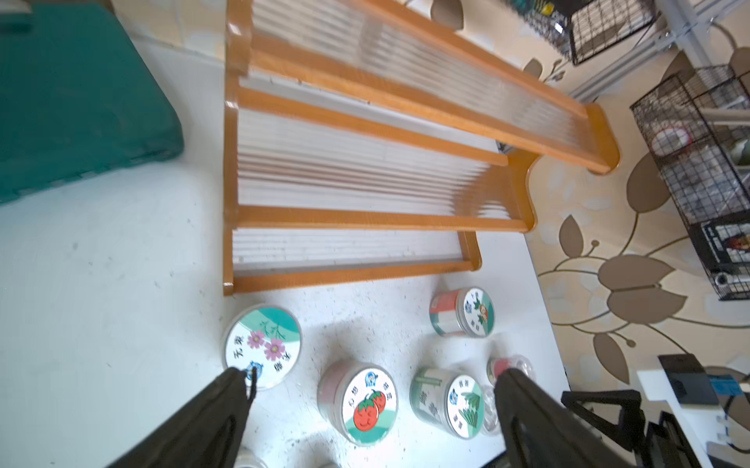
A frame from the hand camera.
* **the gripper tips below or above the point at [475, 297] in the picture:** below
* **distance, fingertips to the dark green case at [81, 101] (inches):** 17
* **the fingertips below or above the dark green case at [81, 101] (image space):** below
